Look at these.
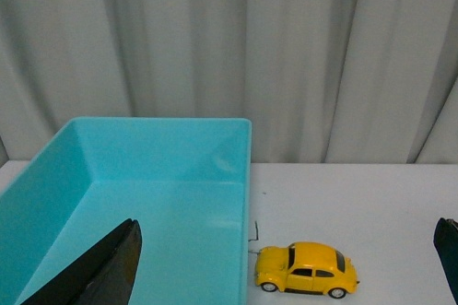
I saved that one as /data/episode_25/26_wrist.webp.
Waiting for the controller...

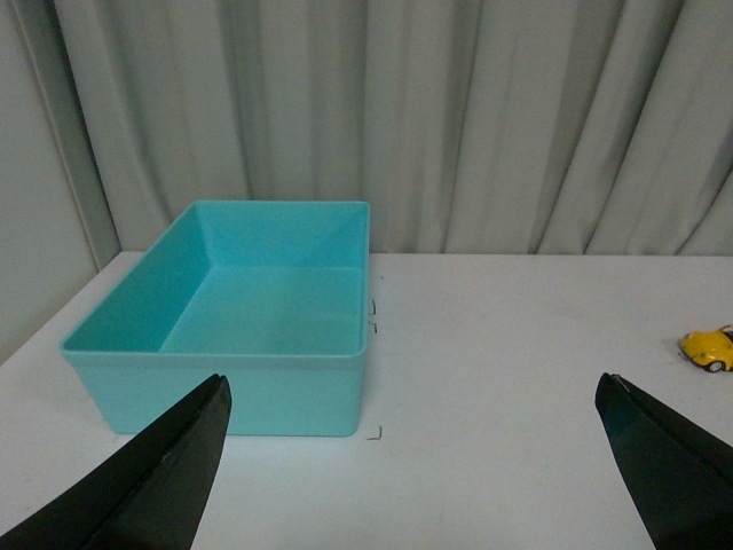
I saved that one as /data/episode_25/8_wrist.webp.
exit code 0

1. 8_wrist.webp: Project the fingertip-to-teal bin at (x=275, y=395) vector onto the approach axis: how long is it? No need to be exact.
8 in.
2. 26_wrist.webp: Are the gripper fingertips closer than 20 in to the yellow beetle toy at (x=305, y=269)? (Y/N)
Y.
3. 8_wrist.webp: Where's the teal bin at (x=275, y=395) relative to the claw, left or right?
Left.
